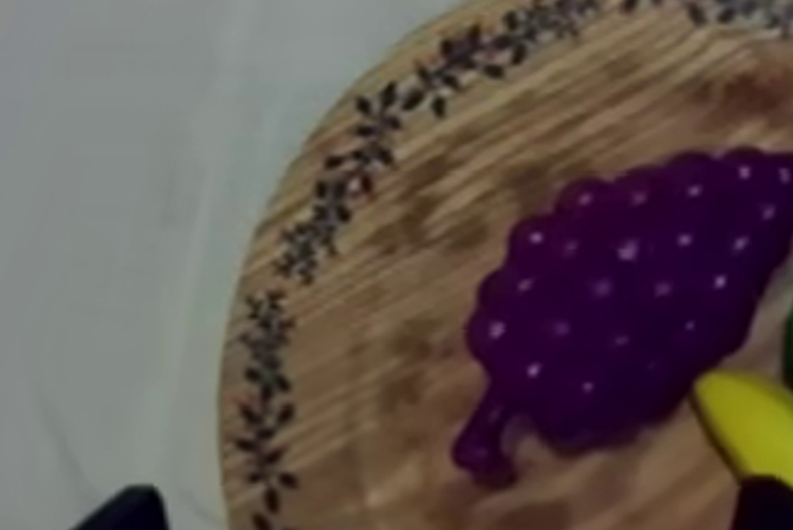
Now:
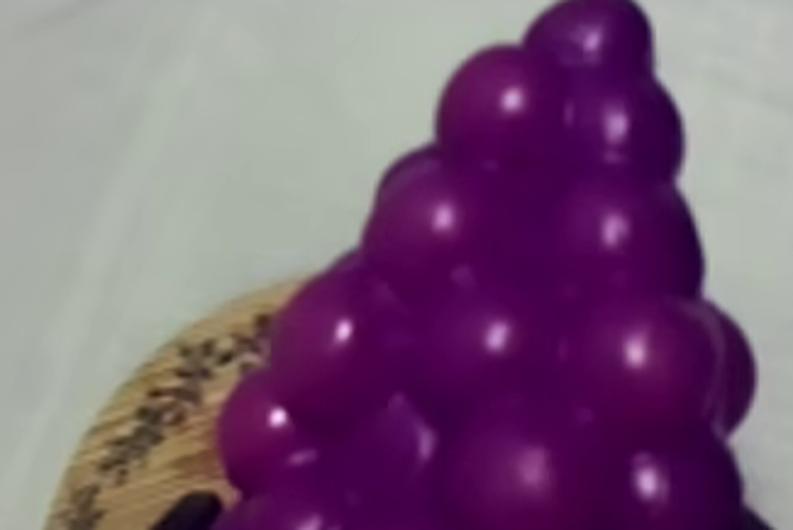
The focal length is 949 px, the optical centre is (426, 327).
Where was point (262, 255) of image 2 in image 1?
out of view
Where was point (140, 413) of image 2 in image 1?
[319, 191]
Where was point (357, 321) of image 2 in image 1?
moved
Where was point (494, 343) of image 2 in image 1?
moved
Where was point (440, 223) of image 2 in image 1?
moved
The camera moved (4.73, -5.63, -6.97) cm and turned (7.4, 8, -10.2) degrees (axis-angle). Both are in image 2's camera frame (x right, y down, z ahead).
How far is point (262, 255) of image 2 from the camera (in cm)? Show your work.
Match in image 1: out of view, so can't triangulate
Depth by eye ≈ 43.9 cm
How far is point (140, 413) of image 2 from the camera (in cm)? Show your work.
Match in image 1: (319, 191)
Lens distortion: too large to triangulate
Depth by eye ≈ 41.7 cm
